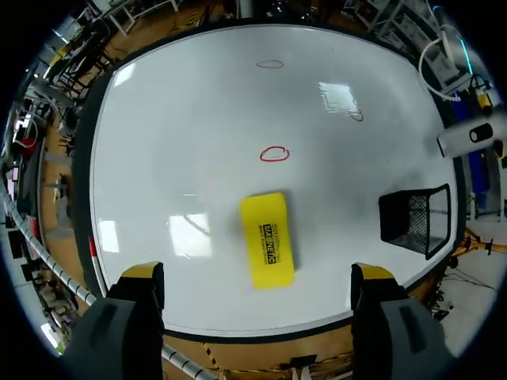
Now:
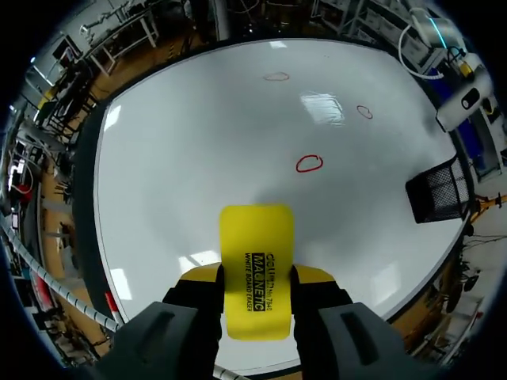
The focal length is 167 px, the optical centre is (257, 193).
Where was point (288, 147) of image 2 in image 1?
[258, 135]
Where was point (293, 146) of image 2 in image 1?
[263, 134]
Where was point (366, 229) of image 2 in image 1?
[318, 229]
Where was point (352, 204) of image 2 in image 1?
[309, 202]
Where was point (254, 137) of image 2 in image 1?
[229, 121]
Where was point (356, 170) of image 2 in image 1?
[323, 170]
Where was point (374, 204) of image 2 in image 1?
[334, 208]
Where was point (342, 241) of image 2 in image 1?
[289, 234]
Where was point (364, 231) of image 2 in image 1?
[316, 231]
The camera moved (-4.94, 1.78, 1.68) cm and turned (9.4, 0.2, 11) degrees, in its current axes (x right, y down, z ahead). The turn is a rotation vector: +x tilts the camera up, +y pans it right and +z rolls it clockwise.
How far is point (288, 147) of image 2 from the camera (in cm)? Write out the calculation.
Match in image 1: (258, 135)
Lens distortion: small
With the camera's turn undone = (258, 135) rotated by (-9.4, -0.2, -11) degrees = (249, 165)
Shift in x = 249 - 288 = -39 px
Pixels from centre = 249 - 257 = -8 px
Depth = (focal length * move right - pixels from centre * move ahead) / shift = (167 * (-4.94) - (-8) * 1.68) / (-39) = (-824.98 - (-13.44)) / (-39) = -811.54 / (-39) = 20.8 cm
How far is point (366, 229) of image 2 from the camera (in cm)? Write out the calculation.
Match in image 1: (318, 229)
Lens distortion: too large to triangulate
Estimated depth: about 17.6 cm
